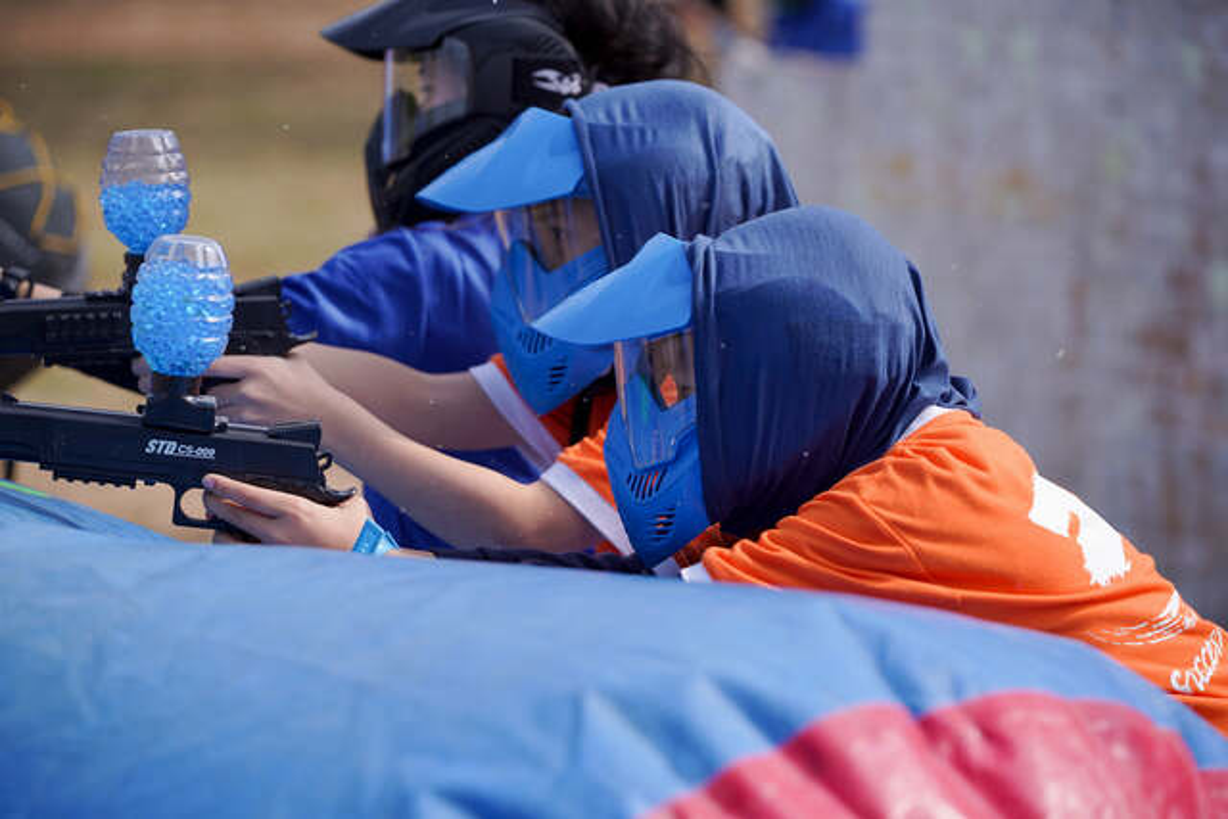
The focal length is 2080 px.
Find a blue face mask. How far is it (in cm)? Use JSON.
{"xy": [661, 482], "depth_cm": 132.9}
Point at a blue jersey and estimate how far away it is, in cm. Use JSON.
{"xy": [409, 319], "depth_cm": 182.3}
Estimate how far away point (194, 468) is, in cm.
128.9
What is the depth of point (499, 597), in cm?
100.9
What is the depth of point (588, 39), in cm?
189.3
